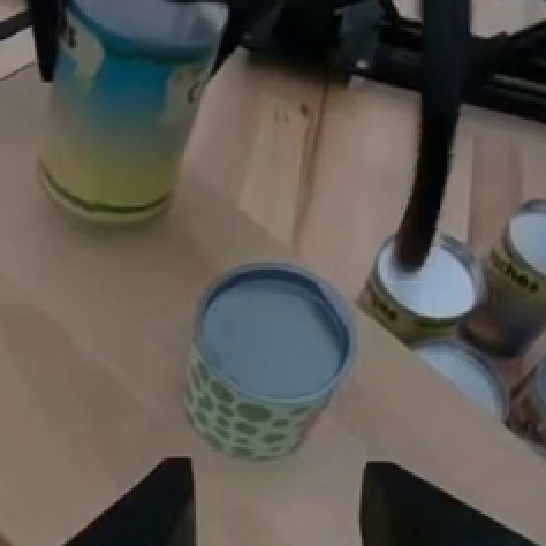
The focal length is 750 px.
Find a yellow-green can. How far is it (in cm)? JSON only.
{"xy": [139, 40], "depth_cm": 28.1}
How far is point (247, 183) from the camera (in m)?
0.596
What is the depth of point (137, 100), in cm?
30.3
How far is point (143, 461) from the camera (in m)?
0.319
